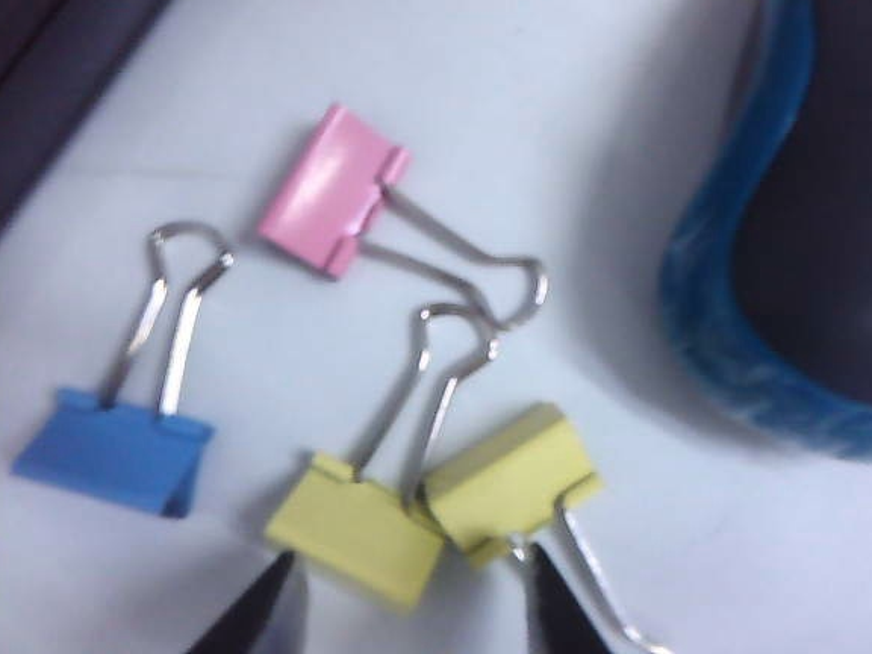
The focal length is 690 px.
Is the yellow clip seen at x=501, y=488's pixel column index in the image lower than the blue-black mouse's?
[A] yes
[B] no
A
If you listed the objects in the order a Hebrew reader scans a line, which comes first, the blue-black mouse or the blue clip seen at x=103, y=448?
[A] the blue clip
[B] the blue-black mouse
B
Seen from the camera, in which direction would pushing the blue clip seen at x=103, y=448 sideways first bring it nearer to the pink clip seen at x=329, y=200: left or right?
[A] left
[B] right
B
Ranked by vertical place in the image, with rank 1 nearest the top edge, which of the yellow clip seen at x=501, y=488 or the blue-black mouse has the lower-numbered rank?
[A] the blue-black mouse
[B] the yellow clip
A
If you index the photo as a matrix with rows counted from the top, does the yellow clip seen at x=501, y=488 sit in an earlier row than the blue-black mouse?
[A] no
[B] yes
A
